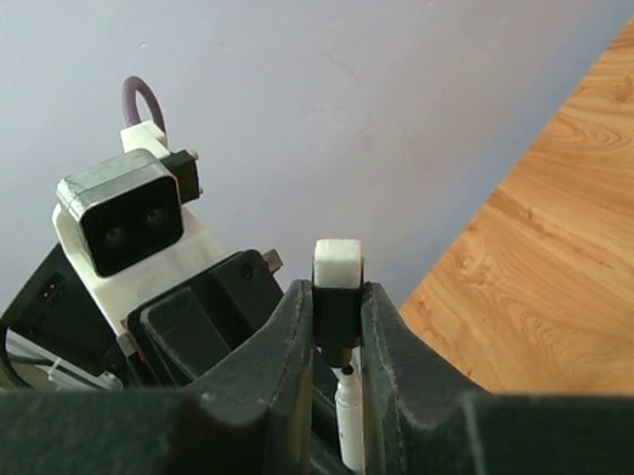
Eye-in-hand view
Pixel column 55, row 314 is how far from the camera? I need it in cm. about 29.9 centimeters
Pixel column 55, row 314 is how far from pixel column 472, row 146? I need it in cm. about 62.2 centimeters
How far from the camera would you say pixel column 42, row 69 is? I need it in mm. about 702 millimeters
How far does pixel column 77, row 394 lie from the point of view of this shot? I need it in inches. about 1.4 inches
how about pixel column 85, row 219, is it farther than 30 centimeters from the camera no
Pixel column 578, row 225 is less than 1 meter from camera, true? yes
